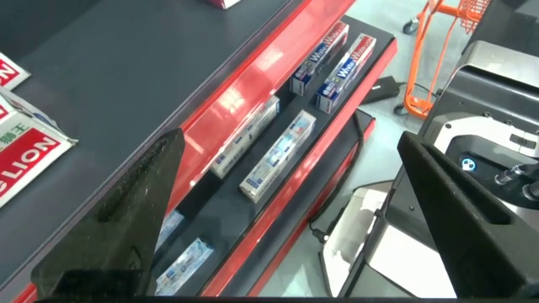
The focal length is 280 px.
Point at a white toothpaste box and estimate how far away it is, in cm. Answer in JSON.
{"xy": [266, 171], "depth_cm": 58.8}
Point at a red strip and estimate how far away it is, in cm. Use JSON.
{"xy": [221, 279], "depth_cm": 56.8}
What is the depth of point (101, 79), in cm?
21.6
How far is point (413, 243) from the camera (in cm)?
29.0
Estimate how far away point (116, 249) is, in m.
0.070
